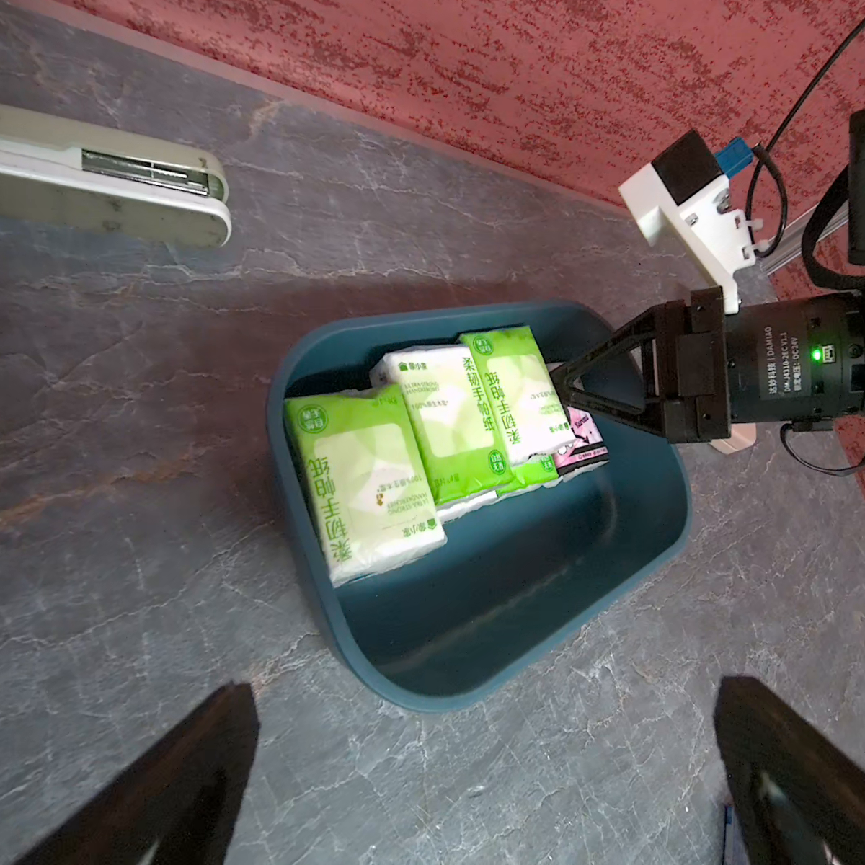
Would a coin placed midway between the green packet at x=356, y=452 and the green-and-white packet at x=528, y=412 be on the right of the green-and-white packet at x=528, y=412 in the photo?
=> No
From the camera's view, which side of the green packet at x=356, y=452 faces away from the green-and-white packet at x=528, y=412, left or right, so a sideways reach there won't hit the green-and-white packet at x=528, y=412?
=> Left
